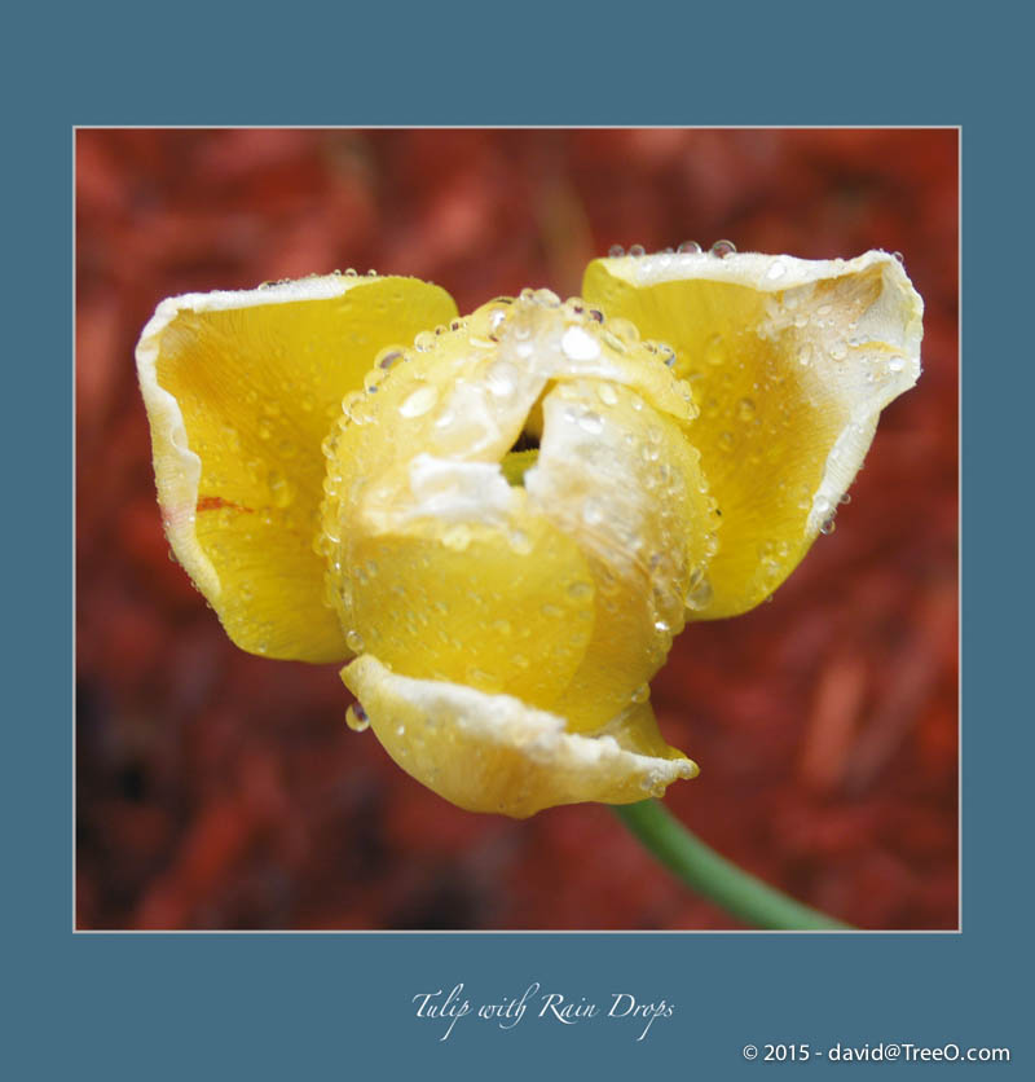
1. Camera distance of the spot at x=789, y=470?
about 22.2 centimetres
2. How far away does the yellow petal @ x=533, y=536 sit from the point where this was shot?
about 20.1 centimetres
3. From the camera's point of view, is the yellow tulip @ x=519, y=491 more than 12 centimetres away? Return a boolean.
true
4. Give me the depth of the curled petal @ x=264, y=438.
about 23.1 centimetres
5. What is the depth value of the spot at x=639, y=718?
about 21.9 centimetres
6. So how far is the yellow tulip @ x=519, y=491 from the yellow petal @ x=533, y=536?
about 0.5 centimetres
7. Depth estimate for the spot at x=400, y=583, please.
about 20.7 centimetres
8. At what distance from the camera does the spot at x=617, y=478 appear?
about 20.5 centimetres
